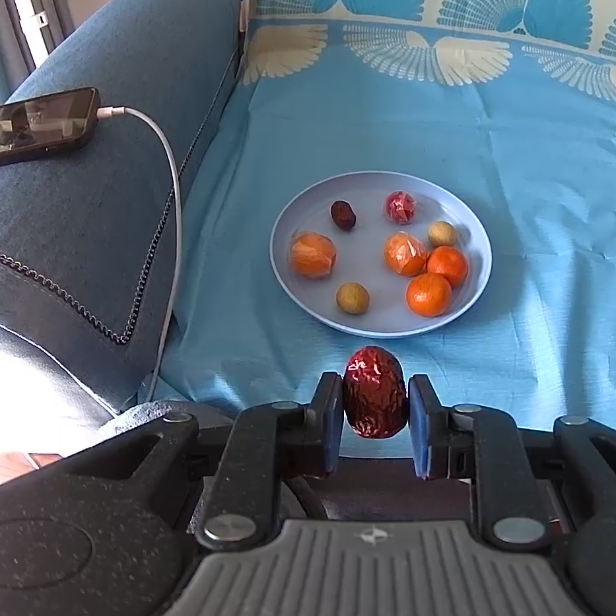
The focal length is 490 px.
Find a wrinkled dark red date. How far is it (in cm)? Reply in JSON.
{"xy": [376, 392], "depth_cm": 14.1}
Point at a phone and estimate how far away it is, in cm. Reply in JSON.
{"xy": [49, 124], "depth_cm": 30.8}
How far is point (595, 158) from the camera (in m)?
0.585
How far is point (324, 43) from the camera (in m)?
0.726
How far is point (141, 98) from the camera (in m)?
0.400
